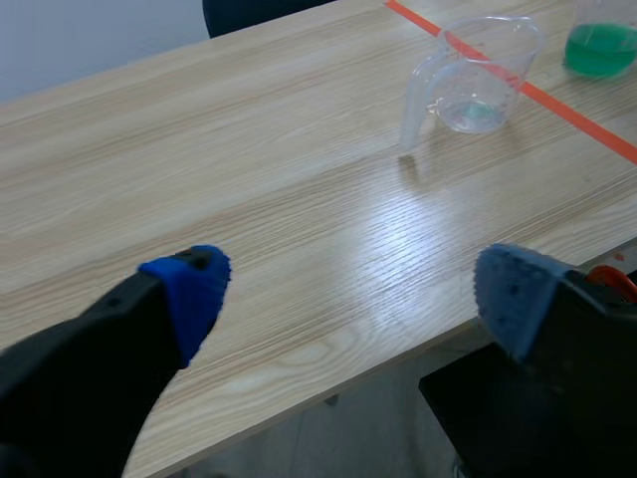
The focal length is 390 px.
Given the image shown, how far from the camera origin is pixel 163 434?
0.26 metres

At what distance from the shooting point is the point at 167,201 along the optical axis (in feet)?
1.30

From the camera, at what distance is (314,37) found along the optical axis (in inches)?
23.04

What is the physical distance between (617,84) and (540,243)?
26.1 cm

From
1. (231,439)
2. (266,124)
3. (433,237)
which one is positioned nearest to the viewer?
(231,439)

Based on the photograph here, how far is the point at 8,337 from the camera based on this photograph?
1.040 feet

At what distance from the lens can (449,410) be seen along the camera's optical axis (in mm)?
465

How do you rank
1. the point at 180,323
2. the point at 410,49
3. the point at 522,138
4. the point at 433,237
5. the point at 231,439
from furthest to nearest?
the point at 410,49, the point at 522,138, the point at 433,237, the point at 231,439, the point at 180,323

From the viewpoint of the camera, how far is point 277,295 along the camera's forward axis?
12.40 inches

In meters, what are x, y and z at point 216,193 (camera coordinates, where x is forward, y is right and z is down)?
(0.396, -0.106, -0.054)

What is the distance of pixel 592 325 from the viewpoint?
0.08 meters

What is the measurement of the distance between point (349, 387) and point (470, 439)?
10.07 inches

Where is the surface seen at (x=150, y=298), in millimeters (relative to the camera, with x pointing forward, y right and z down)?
(87, -38, 12)

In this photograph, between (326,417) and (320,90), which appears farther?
(326,417)

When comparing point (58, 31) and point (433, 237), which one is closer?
point (433, 237)

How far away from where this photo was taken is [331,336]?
0.29 m

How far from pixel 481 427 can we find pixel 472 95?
0.36 meters

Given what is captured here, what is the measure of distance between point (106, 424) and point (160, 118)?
1.615ft

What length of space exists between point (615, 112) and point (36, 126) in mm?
695

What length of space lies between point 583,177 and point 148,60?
608mm

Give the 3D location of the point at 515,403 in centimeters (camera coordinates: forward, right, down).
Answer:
(45.7, 22.8, 18.6)

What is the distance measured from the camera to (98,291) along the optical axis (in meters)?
0.34
